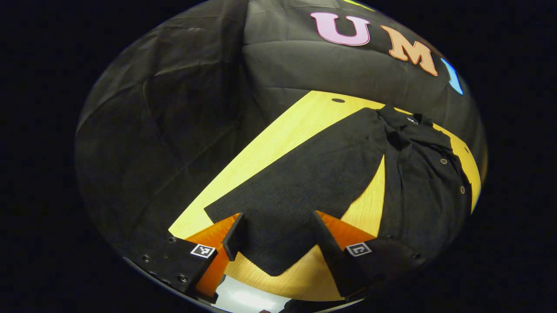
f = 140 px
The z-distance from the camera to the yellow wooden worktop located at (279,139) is 25.4 centimetres.
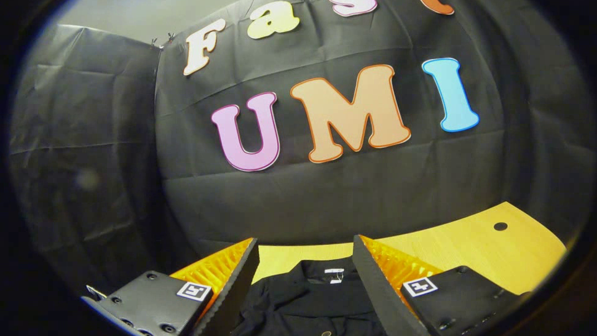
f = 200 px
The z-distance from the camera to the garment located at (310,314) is 35.4 centimetres.
